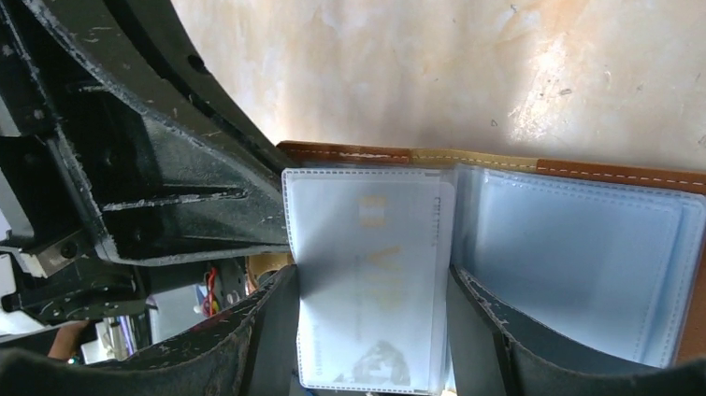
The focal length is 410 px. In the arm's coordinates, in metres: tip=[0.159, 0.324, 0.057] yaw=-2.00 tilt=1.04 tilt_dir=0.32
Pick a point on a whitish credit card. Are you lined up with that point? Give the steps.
Whitish credit card: at (372, 263)
Spot straight below the gripper: (375, 274)
Error right in the picture ≈ 0.006 m
Error up in the picture ≈ 0.007 m
Picture right, in the arm's axes = (cos(yaw), sin(yaw)) = (cos(-2.00), sin(-2.00)) = (-0.416, -0.909)
Picture up, in the arm's axes = (-sin(yaw), cos(yaw)) = (0.909, -0.416)
Move = error right · picture right + error up · picture up = 0.006 · (-0.416, -0.909) + 0.007 · (0.909, -0.416) = (0.004, -0.008) m
New position = tip + move = (0.159, 0.324) + (0.004, -0.008) = (0.163, 0.316) m
Distance to move = √(0.004² + (-0.008)²) = 0.009 m
Lined up (within 0.02 m)? 0.009 < 0.02, so yes
